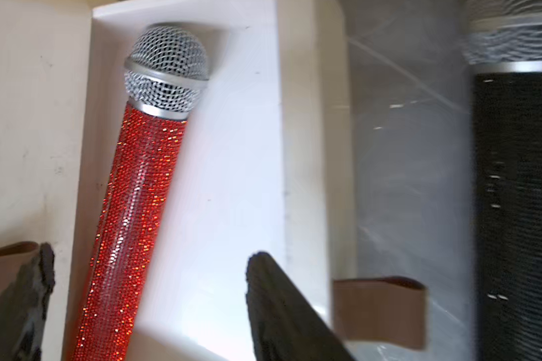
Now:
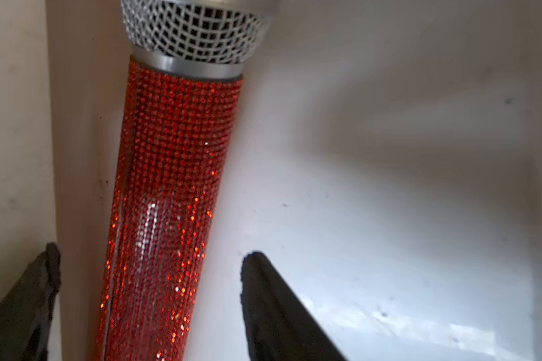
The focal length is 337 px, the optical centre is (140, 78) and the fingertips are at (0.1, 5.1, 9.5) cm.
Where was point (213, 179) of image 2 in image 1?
[167, 178]
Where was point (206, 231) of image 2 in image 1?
[160, 211]
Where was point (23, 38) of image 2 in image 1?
[76, 86]
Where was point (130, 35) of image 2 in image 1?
[128, 90]
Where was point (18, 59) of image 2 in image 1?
[73, 96]
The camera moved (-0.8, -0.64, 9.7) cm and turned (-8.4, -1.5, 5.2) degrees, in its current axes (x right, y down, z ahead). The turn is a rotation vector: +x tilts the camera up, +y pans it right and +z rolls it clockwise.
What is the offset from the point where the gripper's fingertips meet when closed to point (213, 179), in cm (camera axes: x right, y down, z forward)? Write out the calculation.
In image 1: (167, 178)
Lens distortion: small, but non-square pixels can throw off triangulation
Depth ~ 12.8 cm
Right of the camera ~ 2.8 cm
Down from the camera ~ 3.6 cm
Offset = (right, down, depth) - fingertips = (2.8, 3.6, 12.8) - (0.1, 5.1, 9.5) = (2.7, -1.5, 3.3) cm
If I closed now, would that point be between the fingertips? no
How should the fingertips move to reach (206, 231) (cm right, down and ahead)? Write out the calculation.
In image 1: (160, 211)
Lens distortion: small
Without the rotation = (160, 211) rotated by (8.4, 1.5, -5.2) degrees = (177, 154)
Disparity in y = 154 - 231 = -77 px
Pixels from centre = 154 - 78 = 76 px
Depth = (focal length * move down - pixels from centre * move ahead) / disparity = (337 * (-0.64) - 76 * 9.7) / (-77) = (-215.68 - 737.2) / (-77) = -952.88 / (-77) = 12.4 cm
Right of the camera ~ 2.4 cm
Down from the camera ~ 5.3 cm
Offset = (right, down, depth) - fingertips = (2.4, 5.3, 12.4) - (0.1, 5.1, 9.5) = (2.3, 0.2, 2.9) cm
If I closed now, would that point be between the fingertips? no
